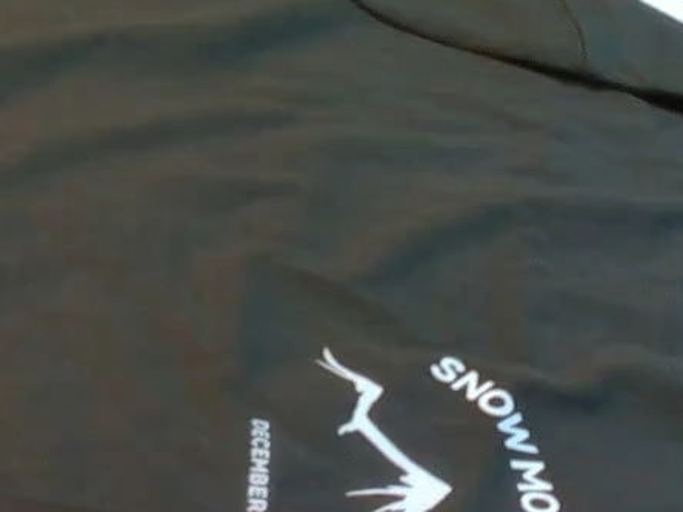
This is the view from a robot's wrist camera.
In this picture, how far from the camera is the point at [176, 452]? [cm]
approx. 32 cm
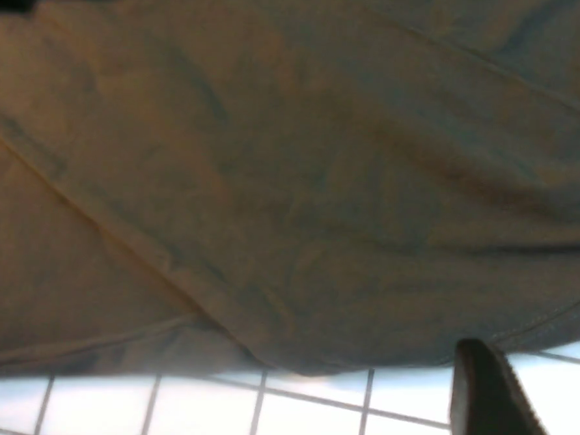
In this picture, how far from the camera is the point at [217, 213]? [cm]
approx. 29 cm
